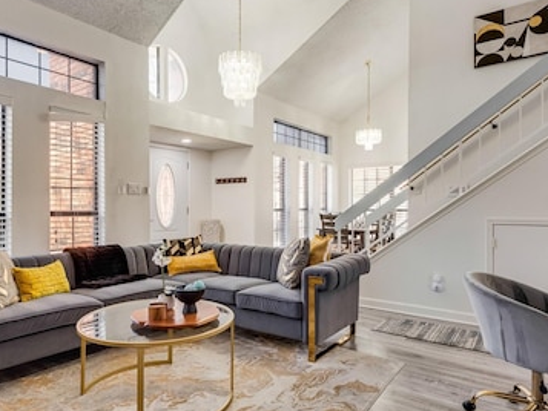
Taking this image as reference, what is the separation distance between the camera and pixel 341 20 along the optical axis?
6517 mm

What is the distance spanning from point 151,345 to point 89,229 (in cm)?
288

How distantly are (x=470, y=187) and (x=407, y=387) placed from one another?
242 cm

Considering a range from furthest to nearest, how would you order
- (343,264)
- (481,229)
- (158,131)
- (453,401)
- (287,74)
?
(287,74), (158,131), (481,229), (343,264), (453,401)

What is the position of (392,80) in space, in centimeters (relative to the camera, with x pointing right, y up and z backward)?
(250, 270, -918)

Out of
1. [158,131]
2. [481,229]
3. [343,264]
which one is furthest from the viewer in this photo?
[158,131]

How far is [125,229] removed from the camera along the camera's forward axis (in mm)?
4890

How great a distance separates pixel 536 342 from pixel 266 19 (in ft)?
19.2

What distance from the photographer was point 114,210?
15.6 feet

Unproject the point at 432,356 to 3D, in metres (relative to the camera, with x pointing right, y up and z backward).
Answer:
(1.24, -1.20, -3.41)

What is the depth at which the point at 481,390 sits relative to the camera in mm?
2783

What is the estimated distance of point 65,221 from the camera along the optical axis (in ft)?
14.2

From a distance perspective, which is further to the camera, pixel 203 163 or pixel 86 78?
pixel 203 163

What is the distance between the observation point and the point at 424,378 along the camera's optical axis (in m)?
2.98

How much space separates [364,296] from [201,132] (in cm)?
327

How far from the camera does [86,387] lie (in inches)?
102

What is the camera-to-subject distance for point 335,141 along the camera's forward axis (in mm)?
10018

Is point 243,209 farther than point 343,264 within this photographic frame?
Yes

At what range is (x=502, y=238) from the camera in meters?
4.26

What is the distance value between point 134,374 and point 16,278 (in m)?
1.27

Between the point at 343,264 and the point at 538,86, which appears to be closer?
the point at 343,264

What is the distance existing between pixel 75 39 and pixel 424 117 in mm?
4300

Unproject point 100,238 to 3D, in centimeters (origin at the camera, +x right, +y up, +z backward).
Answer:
(-204, -39, -468)
